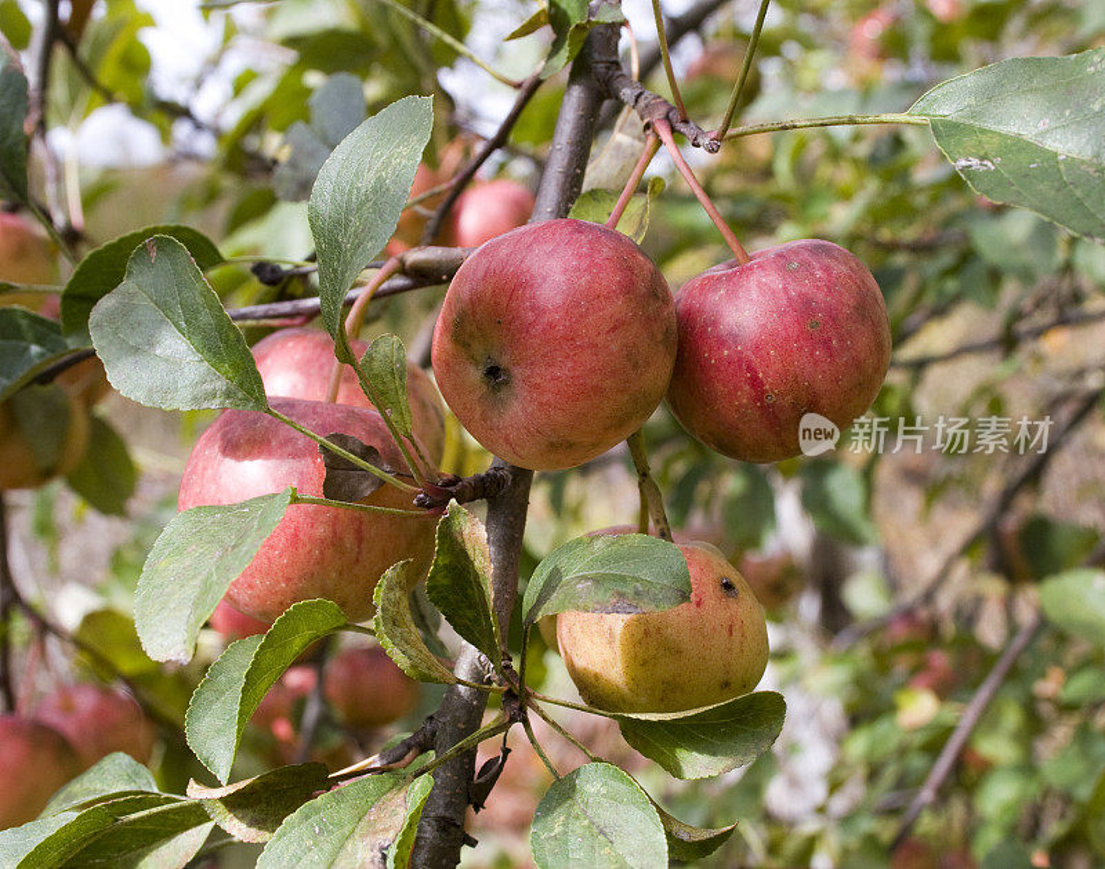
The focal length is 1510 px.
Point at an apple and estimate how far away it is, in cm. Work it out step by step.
Pixel: (305, 528)
Endpoints: (214, 423), (419, 578)
Apparent span = sqrt((419 - 214)^2 + (578 - 423)^2) = 257 px
Physical span ≈ 6.8 cm
Depth = focal length * physical span / apparent span = 1510 * 6.8 / 257 = 40.0 cm
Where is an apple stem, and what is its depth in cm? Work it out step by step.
Pixel: (698, 191)
Endpoints: (656, 120), (745, 263)
Apparent span = sqrt((745 - 656)^2 + (263 - 120)^2) = 168 px
Physical span ≈ 4.5 cm
Depth = focal length * physical span / apparent span = 1510 * 4.5 / 168 = 40.4 cm
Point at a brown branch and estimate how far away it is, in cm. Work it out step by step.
Pixel: (966, 727)
Endpoints: (891, 848), (1038, 614)
Apparent span = sqrt((1038 - 891)^2 + (848 - 614)^2) = 276 px
Physical span ≈ 14.3 cm
Depth = focal length * physical span / apparent span = 1510 * 14.3 / 276 = 78.2 cm
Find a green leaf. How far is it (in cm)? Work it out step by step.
Pixel: (365, 199)
Endpoints: (323, 321), (404, 97)
Apparent span = sqrt((404 - 323)^2 + (321 - 97)^2) = 238 px
Physical span ≈ 5.8 cm
Depth = focal length * physical span / apparent span = 1510 * 5.8 / 238 = 36.8 cm
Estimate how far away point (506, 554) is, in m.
0.41
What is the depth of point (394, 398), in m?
0.38
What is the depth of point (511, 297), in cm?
37.8
